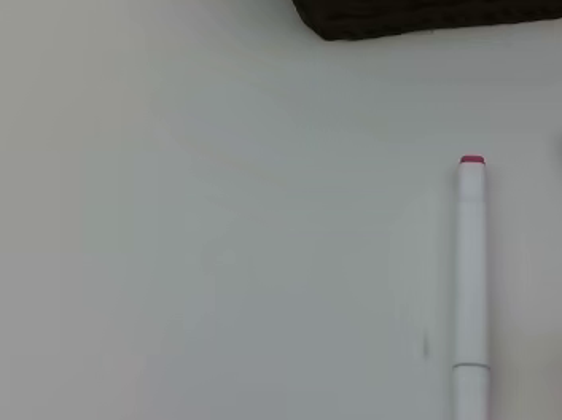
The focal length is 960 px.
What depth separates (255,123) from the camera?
0.498 metres

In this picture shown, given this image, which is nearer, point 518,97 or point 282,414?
point 282,414

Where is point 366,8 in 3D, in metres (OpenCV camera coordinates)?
(0.045, -0.104, 0.504)

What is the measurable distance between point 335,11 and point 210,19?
0.084 meters

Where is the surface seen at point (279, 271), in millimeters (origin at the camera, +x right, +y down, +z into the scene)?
(-1, 28, 438)

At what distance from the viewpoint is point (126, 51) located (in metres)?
0.540

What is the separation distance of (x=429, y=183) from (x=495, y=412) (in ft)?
0.406

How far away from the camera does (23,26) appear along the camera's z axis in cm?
56.1

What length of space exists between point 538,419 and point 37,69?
1.063 feet

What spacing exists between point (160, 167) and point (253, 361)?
0.124 m

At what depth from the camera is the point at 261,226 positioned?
1.493ft

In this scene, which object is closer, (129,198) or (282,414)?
(282,414)

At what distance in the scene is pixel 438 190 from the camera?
0.462m

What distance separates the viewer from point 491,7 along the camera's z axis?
515 mm

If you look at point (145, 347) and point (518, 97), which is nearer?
point (145, 347)

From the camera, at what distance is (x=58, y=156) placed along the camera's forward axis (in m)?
0.493

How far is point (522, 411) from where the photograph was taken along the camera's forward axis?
1.264ft

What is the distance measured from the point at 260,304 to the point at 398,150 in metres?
0.112

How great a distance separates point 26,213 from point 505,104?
246 mm

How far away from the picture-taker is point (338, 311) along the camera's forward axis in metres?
0.421

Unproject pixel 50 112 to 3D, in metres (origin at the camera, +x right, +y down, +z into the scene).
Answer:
(-0.122, -0.052, 0.514)
